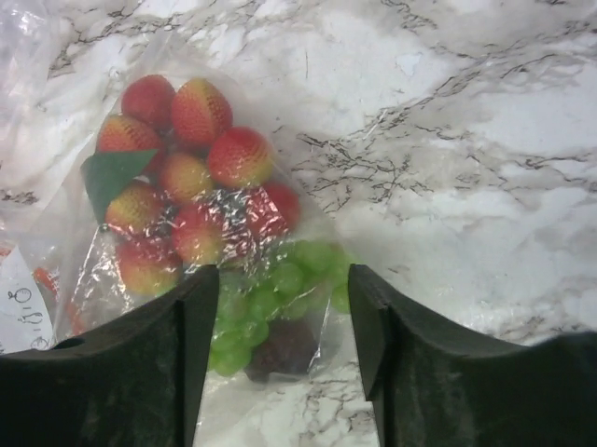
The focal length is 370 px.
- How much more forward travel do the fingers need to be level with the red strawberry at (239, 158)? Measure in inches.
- 3.1in
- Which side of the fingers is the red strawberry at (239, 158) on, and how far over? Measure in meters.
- Left: 0.026m
